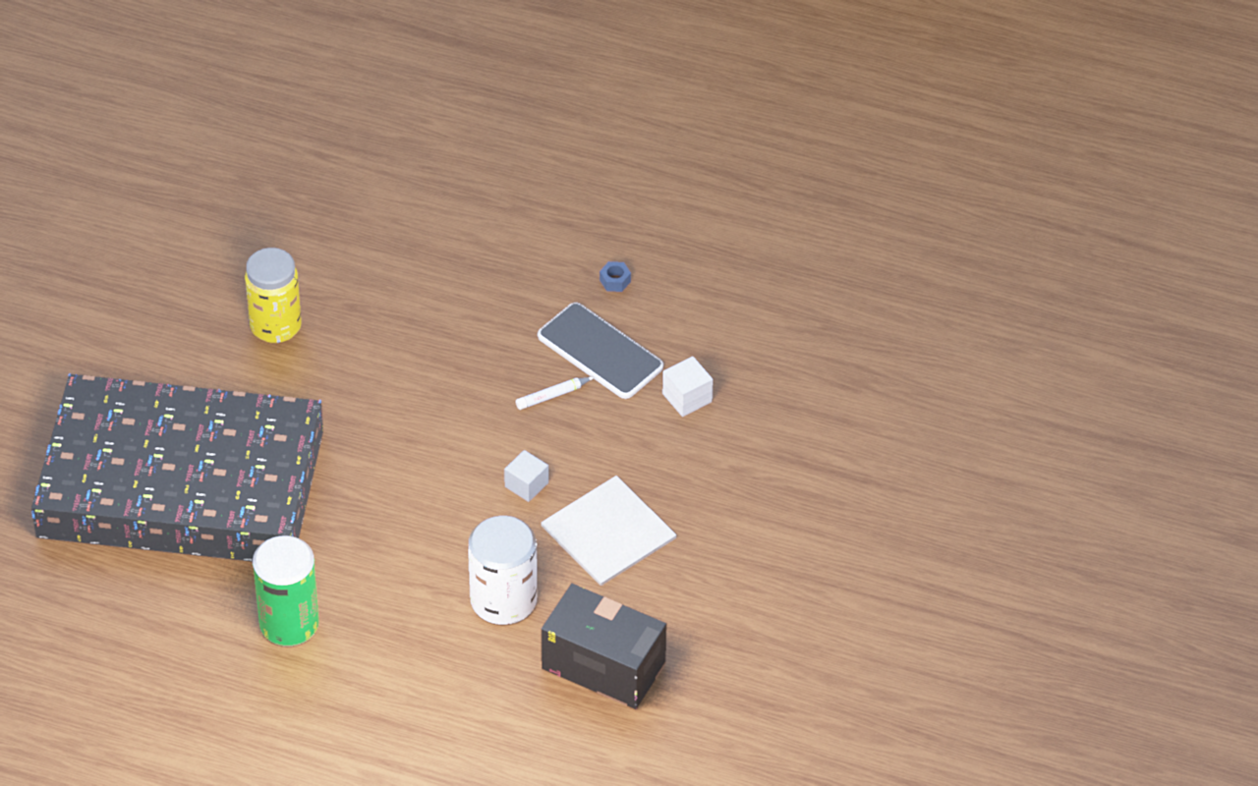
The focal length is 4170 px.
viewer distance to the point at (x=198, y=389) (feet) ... 15.7
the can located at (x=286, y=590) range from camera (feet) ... 14.9
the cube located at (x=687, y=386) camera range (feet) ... 15.8
